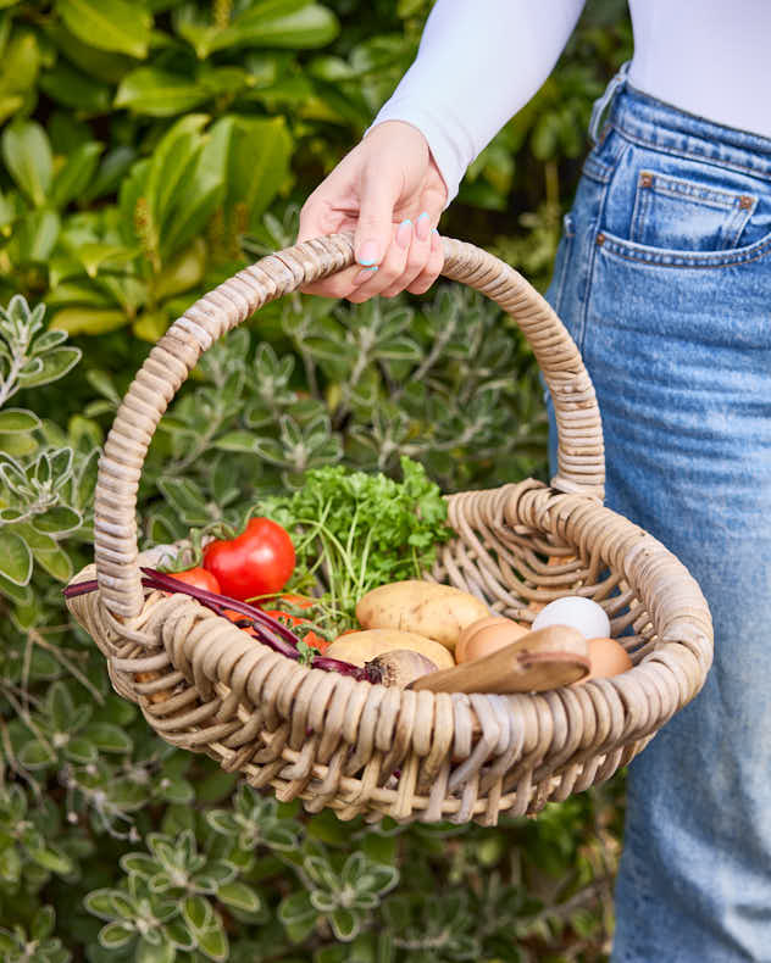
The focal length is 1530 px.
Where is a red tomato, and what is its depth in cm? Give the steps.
Position in the image: (251, 560)
Opposite edges: (214, 574), (293, 545)
Apparent span = √((293 − 214)² + (574 − 545)²) = 84 px
Real span ≈ 6.2 cm
Depth = focal length × real span / apparent span = 1530 × 6.2 / 84 = 112.9 cm
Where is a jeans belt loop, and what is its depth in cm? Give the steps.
Position in the image: (606, 101)
Opposite edges: (589, 135), (627, 60)
Apparent span = √((627 − 589)² + (135 − 60)²) = 84 px
Real span ≈ 6.4 cm
Depth = focal length × real span / apparent span = 1530 × 6.4 / 84 = 116.6 cm
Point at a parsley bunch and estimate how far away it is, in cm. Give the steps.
Position in the image: (360, 530)
Opposite edges: (294, 543), (445, 513)
Apparent span = √((445 − 294)² + (543 − 513)²) = 154 px
Real span ≈ 12.1 cm
Depth = focal length × real span / apparent span = 1530 × 12.1 / 154 = 120.2 cm
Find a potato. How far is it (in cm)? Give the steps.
Position in the image: (421, 610)
Opposite edges: (356, 606), (488, 614)
Apparent span = √((488 − 356)² + (614 − 606)²) = 132 px
Real span ≈ 9.4 cm
Depth = focal length × real span / apparent span = 1530 × 9.4 / 132 = 109.0 cm
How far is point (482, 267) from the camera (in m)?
1.031
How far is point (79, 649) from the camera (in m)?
1.388
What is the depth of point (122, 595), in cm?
91.6
